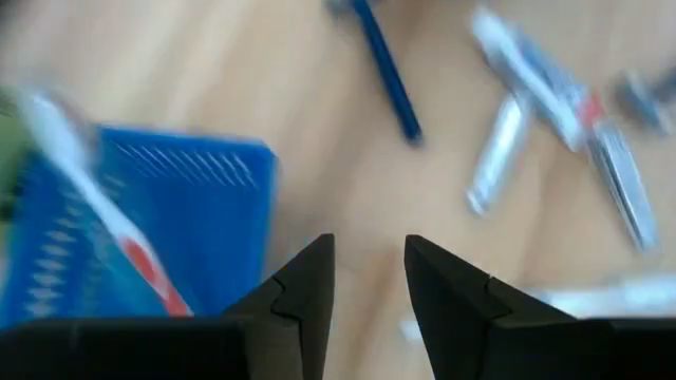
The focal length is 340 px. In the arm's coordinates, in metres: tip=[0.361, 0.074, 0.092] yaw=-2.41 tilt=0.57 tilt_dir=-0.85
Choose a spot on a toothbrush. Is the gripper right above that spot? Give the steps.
Toothbrush: pixel (53, 120)
Spot straight below the gripper: (358, 261)
Error right in the picture ≈ -0.133 m
Error up in the picture ≈ 0.058 m
Picture right, in the arm's axes = (cos(yaw), sin(yaw)) = (cos(-2.41), sin(-2.41)) = (-0.744, -0.668)
Picture up, in the arm's axes = (-sin(yaw), cos(yaw)) = (0.668, -0.744)
Move = error right × picture right + error up × picture up = -0.133 × (-0.744, -0.668) + 0.058 × (0.668, -0.744) = (0.138, 0.046) m
Goal = tip + move = (0.361, 0.074) + (0.138, 0.046) = (0.499, 0.120) m
Distance to move = √(0.138² + 0.046²) = 0.145 m
Lined up (within 0.02 m)? 0.145 ≥ 0.02, so no
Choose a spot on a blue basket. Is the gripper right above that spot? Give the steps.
Blue basket: pixel (188, 184)
Spot straight below the gripper: (358, 261)
Error right in the picture ≈ -0.104 m
Error up in the picture ≈ 0.047 m
Picture right, in the arm's axes = (cos(yaw), sin(yaw)) = (cos(-2.41), sin(-2.41)) = (-0.744, -0.668)
Picture up, in the arm's axes = (-sin(yaw), cos(yaw)) = (0.668, -0.744)
Move = error right × picture right + error up × picture up = -0.104 × (-0.744, -0.668) + 0.047 × (0.668, -0.744) = (0.109, 0.035) m
Goal = tip + move = (0.361, 0.074) + (0.109, 0.035) = (0.470, 0.109) m
Distance to move = √(0.109² + 0.035²) = 0.114 m
Lined up (within 0.02 m)? 0.114 ≥ 0.02, so no
